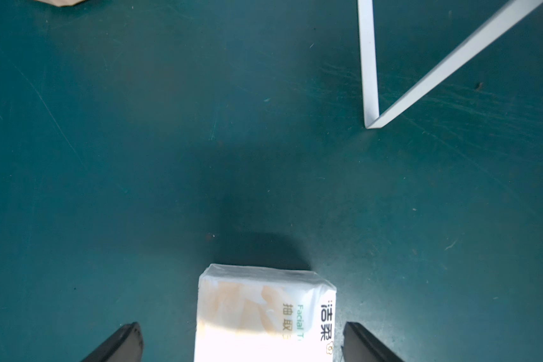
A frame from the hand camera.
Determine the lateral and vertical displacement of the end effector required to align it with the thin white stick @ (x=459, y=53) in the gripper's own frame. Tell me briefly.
Adjust 0.093 meters right and 0.100 meters up.
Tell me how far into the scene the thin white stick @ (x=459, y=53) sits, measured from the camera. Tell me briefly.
It's roughly 0.091 meters from the lens.
